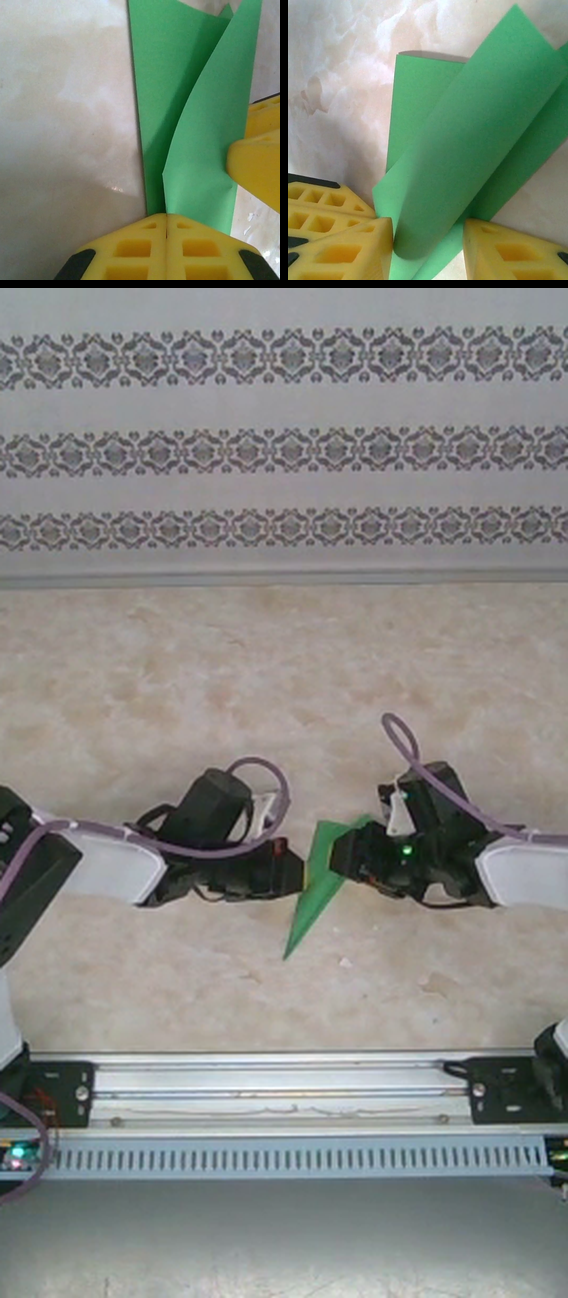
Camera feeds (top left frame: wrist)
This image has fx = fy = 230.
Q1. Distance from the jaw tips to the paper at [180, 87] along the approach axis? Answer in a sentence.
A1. Moving straight along its axis, the tool tip reaches the level of the paper at [180, 87] after 3.1 cm.

